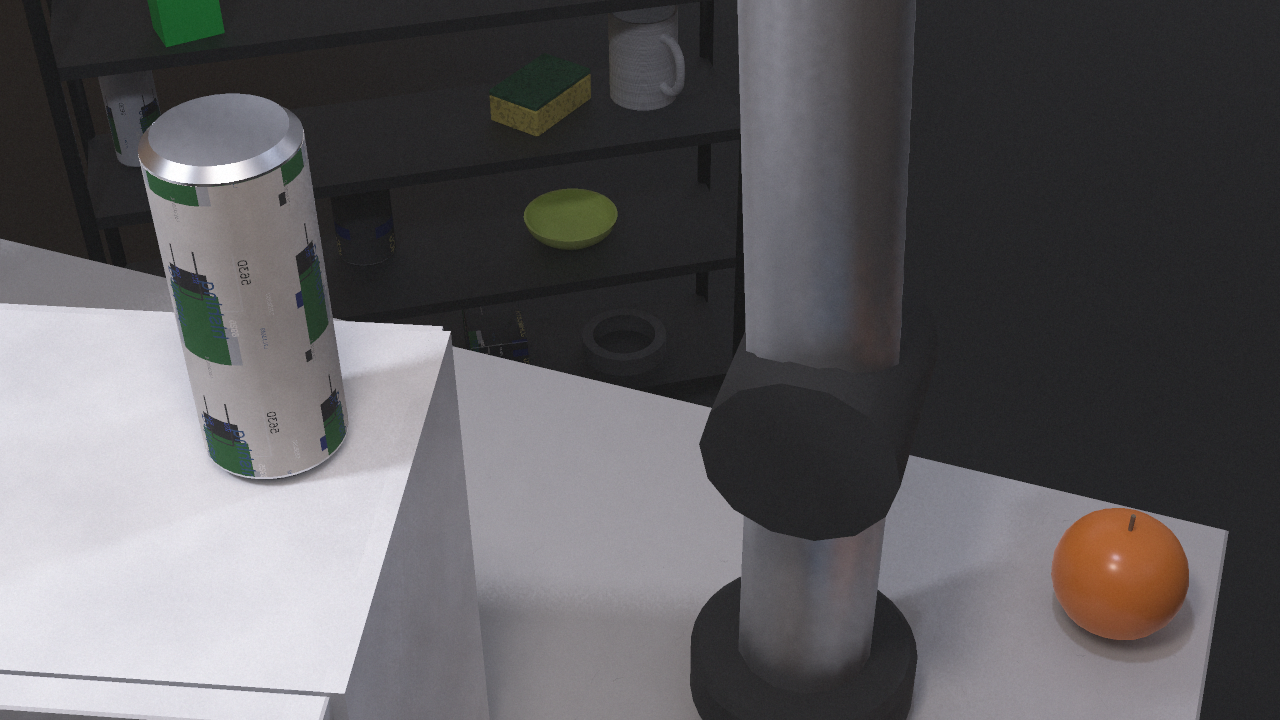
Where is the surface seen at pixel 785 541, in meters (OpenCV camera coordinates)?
(0.067, 0.084, 0.782)

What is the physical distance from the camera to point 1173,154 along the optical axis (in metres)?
2.44

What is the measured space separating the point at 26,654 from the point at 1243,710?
4.532 ft

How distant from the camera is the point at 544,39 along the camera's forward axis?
2725mm

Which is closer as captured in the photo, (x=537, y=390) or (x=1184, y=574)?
(x=1184, y=574)

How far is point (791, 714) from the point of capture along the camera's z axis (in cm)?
83.3

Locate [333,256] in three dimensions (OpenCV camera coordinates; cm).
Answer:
(-35.1, -11.9, 194.7)

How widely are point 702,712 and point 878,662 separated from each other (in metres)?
0.09

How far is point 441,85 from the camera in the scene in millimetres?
2614

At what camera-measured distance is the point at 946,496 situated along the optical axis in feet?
3.29

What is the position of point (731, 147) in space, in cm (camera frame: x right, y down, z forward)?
(13.3, -30.9, 246.8)

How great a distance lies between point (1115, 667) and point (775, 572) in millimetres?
223

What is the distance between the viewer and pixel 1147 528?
889 mm

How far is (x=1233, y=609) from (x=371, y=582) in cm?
139.3

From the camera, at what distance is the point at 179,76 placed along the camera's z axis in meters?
2.64

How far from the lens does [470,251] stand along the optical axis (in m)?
1.95

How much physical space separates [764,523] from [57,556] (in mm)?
309

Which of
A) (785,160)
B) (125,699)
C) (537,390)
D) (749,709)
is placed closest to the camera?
(125,699)

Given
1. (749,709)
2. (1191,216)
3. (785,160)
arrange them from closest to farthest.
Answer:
(785,160), (749,709), (1191,216)

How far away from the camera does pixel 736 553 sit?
96.7 cm

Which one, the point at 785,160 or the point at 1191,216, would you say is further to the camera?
the point at 1191,216

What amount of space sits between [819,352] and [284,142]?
258 mm
